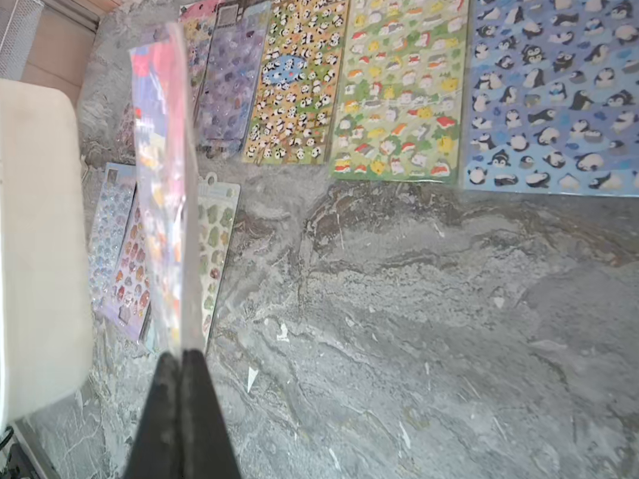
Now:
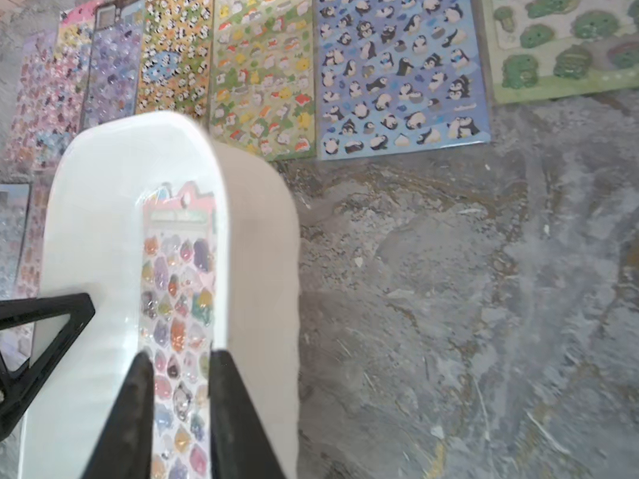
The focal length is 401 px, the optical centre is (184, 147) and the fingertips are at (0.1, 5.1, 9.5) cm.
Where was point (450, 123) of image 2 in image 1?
[638, 170]
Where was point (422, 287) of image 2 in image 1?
[579, 343]
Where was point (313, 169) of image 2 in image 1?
[452, 196]
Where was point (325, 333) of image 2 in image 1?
[449, 367]
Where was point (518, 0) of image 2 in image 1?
out of view
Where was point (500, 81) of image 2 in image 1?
out of view
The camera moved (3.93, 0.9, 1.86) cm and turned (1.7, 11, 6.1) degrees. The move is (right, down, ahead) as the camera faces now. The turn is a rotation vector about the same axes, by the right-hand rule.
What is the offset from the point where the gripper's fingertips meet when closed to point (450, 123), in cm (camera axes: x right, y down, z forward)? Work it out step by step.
Match in image 1: (638, 170)
Lens distortion: small
Corrected for the turn = (638, 170) rotated by (-1.7, -11, -6.1) degrees = (493, 140)
Parallax in x = 493 - 450 = 43 px
Pixels from centre = 493 - 184 = 309 px
Depth = (focal length × move right - pixels from centre × move ahead) / parallax = (401 × 3.93 - 309 × 1.86) / 43 = (1575.93 - 574.74) / 43 = 1001.19 / 43 = 23.3 cm
Right of the camera ≈ 15.6 cm
Down from the camera ≈ -1.3 cm
Offset = (right, down, depth) - fingertips = (15.6, -1.3, 23.3) - (0.1, 5.1, 9.5) = (15.5, -6.4, 13.8) cm
If I closed now, would that point be between the fingertips? no
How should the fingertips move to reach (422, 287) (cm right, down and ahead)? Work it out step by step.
Match in image 1: (579, 343)
Lens distortion: small
Corrected for the turn = (579, 343) rotated by (-1.7, -11, -6.1) degrees = (469, 294)
Parallax in x = 469 - 422 = 47 px
Pixels from centre = 469 - 184 = 285 px
Depth = (focal length × move right - pixels from centre × move ahead) / parallax = (401 × 3.93 - 285 × 1.86) / 47 = (1575.93 - 530.1) / 47 = 1045.83 / 47 = 22.3 cm
Right of the camera ≈ 13.3 cm
Down from the camera ≈ 7.3 cm
Offset = (right, down, depth) - fingertips = (13.3, 7.3, 22.3) - (0.1, 5.1, 9.5) = (13.2, 2.2, 12.8) cm
If I closed now, would that point be between the fingertips? no
